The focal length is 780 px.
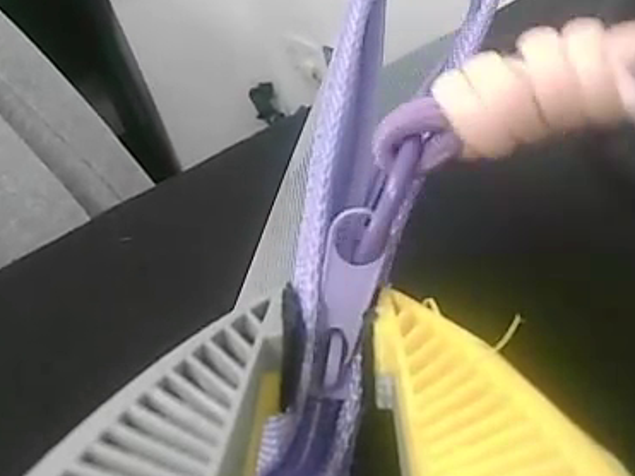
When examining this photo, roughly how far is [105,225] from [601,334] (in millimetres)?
305

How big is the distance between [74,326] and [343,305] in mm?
297

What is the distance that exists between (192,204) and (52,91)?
0.22 metres

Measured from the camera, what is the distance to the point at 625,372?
11.43 inches

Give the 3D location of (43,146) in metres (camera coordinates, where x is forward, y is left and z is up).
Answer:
(0.624, 0.213, 0.072)

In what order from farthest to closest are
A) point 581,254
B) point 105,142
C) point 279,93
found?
point 279,93, point 105,142, point 581,254

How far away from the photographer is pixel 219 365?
11.6 cm

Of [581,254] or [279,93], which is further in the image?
[279,93]

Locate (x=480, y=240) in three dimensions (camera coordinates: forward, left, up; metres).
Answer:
(0.376, -0.079, -0.001)

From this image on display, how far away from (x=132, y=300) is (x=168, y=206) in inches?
3.49

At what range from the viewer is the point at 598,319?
31.4 cm

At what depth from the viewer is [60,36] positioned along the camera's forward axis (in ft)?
4.79

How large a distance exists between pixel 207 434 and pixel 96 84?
4.997ft

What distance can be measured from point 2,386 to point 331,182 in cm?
29.4

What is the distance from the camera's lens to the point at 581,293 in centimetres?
32.8

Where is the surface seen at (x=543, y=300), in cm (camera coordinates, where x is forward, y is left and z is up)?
(33.1, -9.7, -2.7)

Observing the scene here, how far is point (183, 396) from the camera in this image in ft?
0.35

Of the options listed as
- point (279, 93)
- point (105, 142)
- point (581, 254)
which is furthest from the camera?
point (279, 93)

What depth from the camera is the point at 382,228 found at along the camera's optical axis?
14.8 cm

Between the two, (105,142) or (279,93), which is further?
(279,93)

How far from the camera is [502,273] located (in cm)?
35.3

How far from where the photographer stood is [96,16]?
1.51m
